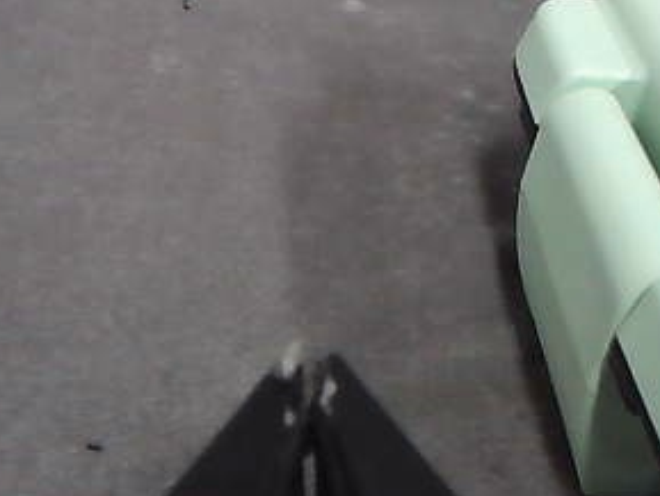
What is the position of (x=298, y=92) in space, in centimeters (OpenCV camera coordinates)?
(-1.2, -6.0, 39.8)

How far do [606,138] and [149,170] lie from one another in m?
0.16

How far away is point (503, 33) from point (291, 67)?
0.10 m

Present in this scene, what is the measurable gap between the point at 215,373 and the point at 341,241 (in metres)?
0.07

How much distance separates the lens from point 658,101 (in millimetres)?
269

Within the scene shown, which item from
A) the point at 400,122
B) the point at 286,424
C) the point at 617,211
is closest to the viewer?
the point at 286,424

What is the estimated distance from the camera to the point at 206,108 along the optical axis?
382mm

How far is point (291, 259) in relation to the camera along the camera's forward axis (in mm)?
321

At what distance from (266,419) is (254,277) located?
0.21 metres

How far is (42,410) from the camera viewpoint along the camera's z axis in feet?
0.87

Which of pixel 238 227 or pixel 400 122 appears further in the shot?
pixel 400 122

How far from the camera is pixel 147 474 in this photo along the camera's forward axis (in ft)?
0.84

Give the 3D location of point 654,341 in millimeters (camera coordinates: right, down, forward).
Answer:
(65, 18, 212)

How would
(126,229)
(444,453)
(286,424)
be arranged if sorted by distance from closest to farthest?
1. (286,424)
2. (444,453)
3. (126,229)

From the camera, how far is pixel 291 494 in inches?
4.05

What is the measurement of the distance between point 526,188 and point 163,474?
129 mm

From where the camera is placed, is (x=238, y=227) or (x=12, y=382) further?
(x=238, y=227)

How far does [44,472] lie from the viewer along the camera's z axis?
253 mm

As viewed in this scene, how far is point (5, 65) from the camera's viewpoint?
39.1cm

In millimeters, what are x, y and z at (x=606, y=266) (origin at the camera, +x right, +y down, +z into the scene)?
(62, 4, 234)

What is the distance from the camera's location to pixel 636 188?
0.800 feet

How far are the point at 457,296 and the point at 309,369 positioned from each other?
0.185 feet

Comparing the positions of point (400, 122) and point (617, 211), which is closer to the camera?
point (617, 211)
